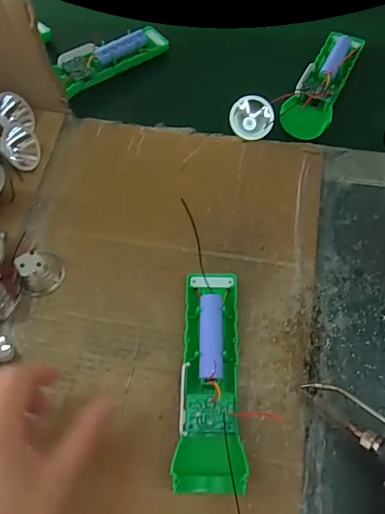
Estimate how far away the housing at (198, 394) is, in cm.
31.0
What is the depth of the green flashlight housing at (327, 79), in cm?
43.2
